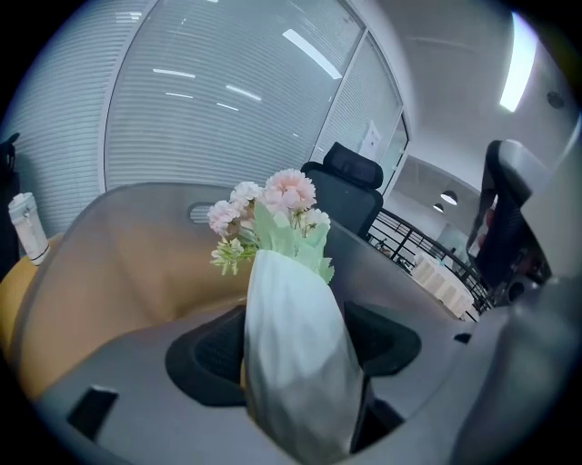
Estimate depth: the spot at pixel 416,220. Around 4.59 m.
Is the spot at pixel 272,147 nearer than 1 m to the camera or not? yes
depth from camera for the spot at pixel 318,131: Estimated at 0.74 m.
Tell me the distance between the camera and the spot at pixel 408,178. Around 4.35 m.
